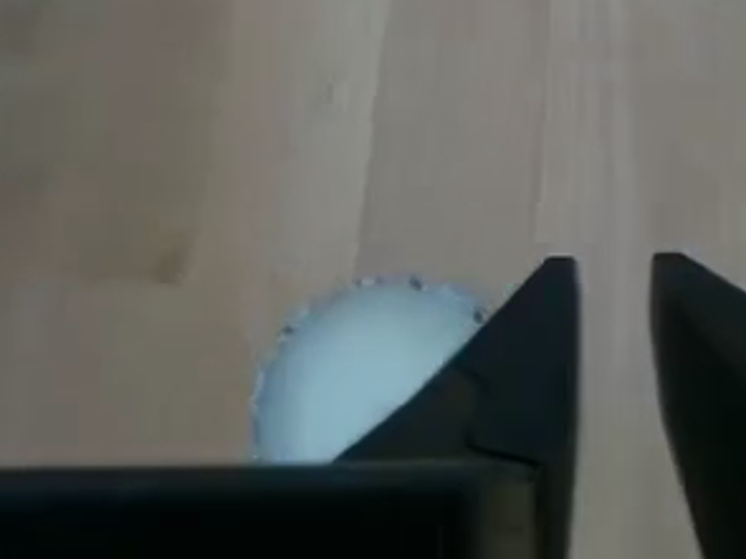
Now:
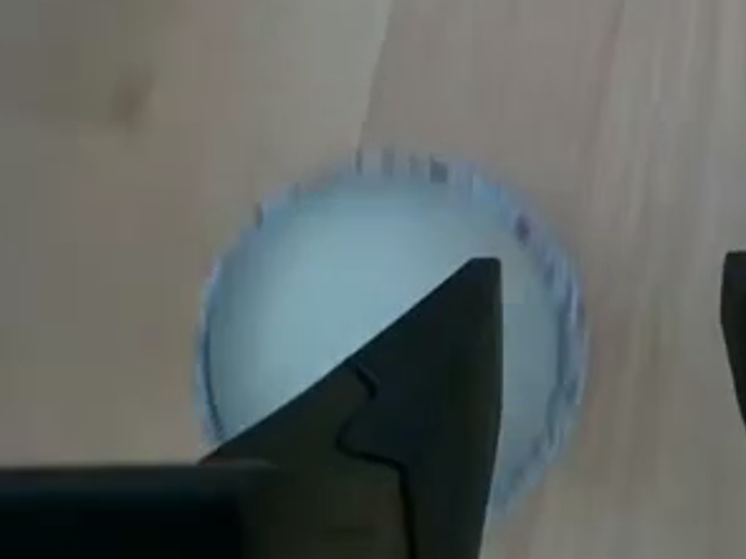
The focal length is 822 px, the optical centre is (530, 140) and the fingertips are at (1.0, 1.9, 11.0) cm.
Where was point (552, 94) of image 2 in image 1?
[497, 215]
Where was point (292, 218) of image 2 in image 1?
[314, 324]
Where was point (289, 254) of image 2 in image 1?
[313, 351]
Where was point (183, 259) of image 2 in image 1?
[225, 374]
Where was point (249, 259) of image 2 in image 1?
[284, 358]
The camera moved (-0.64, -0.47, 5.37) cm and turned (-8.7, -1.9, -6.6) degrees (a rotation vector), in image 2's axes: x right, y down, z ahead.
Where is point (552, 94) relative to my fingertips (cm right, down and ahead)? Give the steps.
Match in image 1: (497, 215)
Lens distortion: small
With the camera's turn undone = (497, 215) rotated by (8.7, 1.9, 6.6) degrees = (523, 87)
Shift in x = 523 - 552 = -29 px
Pixels from centre = 523 - 530 = -7 px
Depth = (focal length * move right - pixels from centre * move ahead) / shift = (822 * (-0.64) - (-7) * 5.37) / (-29) = (-526.08 - (-37.59)) / (-29) = -488.49 / (-29) = 16.8 cm
Right of the camera = (x - centre x) * depth / focal length = (552 - 530) * 16.8 / 822 = 0.4 cm
Down from the camera = (y - centre y) * depth / focal length = (94 - 140) * 16.8 / 822 = -0.9 cm
Offset = (right, down, depth) - fingertips = (0.4, -0.9, 16.8) - (1.0, 1.9, 11.0) = (-0.6, -2.8, 5.8) cm
Between the fingers? no
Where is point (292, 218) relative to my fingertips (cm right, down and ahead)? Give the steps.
Match in image 1: (314, 324)
Lens distortion: small
With the camera's turn undone = (314, 324) rotated by (8.7, 1.9, 6.6) degrees = (335, 172)
Shift in y = 172 - 218 = -46 px
Pixels from centre = 172 - 140 = 32 px
Depth = (focal length * move down - pixels from centre * move ahead) / shift = (822 * (-0.47) - 32 * 5.37) / (-46) = (-386.34 - 171.84) / (-46) = -558.18 / (-46) = 12.1 cm
Right of the camera = (x - centre x) * depth / focal length = (292 - 530) * 12.1 / 822 = -3.5 cm
Down from the camera = (y - centre y) * depth / focal length = (218 - 140) * 12.1 / 822 = 1.1 cm
Offset = (right, down, depth) - fingertips = (-3.5, 1.1, 12.1) - (1.0, 1.9, 11.0) = (-4.5, -0.8, 1.1) cm
Between the fingers? maybe
